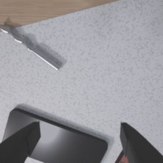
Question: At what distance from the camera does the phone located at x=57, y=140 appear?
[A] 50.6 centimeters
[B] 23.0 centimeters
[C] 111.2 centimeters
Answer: [B] 23.0 centimeters

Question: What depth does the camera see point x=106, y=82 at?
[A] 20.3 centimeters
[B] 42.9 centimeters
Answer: [A] 20.3 centimeters

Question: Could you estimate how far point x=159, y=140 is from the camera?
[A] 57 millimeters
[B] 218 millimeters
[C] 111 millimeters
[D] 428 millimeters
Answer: [B] 218 millimeters

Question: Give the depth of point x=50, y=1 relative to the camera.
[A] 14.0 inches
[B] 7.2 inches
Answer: [B] 7.2 inches

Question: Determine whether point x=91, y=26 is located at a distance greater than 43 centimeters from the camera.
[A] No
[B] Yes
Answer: [A] No

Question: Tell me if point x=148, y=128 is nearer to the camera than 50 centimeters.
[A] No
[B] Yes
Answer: [B] Yes

